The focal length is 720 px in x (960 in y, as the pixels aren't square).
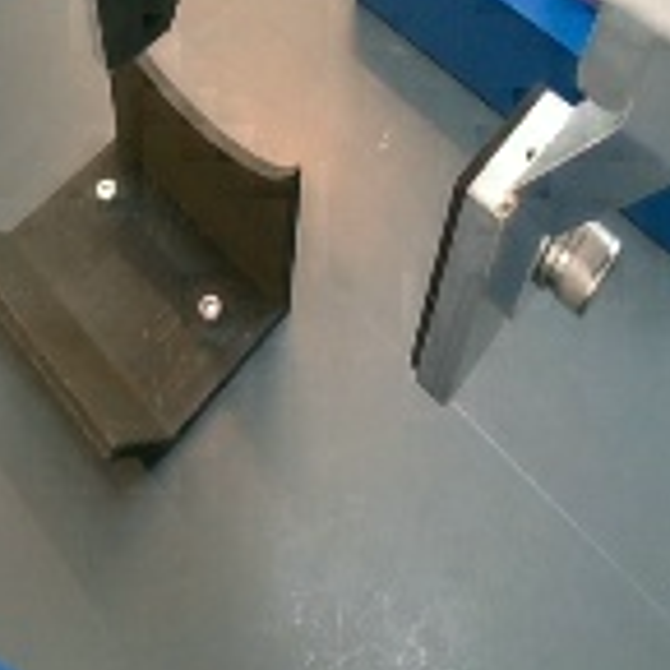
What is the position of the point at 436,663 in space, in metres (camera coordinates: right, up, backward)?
(0.038, -0.095, -0.287)

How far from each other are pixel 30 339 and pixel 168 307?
2.69 inches

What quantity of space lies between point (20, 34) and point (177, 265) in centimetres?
16.9

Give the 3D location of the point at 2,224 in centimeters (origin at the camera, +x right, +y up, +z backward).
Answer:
(-16.9, 4.2, -34.8)

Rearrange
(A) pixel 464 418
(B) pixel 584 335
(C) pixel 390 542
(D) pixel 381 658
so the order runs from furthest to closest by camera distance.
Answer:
(B) pixel 584 335 > (A) pixel 464 418 > (C) pixel 390 542 > (D) pixel 381 658

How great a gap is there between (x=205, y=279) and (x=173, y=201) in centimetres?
4.0

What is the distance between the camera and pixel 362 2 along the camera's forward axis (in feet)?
1.451

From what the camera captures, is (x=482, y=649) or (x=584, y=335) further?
(x=584, y=335)

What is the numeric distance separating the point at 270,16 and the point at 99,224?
0.156 m

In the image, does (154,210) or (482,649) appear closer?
(482,649)

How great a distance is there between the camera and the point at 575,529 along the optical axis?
317 millimetres

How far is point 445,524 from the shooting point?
0.311 m

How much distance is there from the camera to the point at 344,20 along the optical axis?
43.7 centimetres

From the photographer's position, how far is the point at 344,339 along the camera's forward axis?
34.3 cm

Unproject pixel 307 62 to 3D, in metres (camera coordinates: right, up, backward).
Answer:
(-0.016, 0.119, -0.419)

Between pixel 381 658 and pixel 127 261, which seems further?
pixel 127 261

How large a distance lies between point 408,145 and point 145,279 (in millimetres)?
156

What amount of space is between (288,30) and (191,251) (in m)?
0.143

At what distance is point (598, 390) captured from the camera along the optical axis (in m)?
0.347

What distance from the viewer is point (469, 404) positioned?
13.24 inches

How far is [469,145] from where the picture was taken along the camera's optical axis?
1.321 ft

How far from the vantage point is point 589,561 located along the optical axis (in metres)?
0.312

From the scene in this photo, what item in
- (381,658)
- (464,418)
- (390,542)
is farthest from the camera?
(464,418)
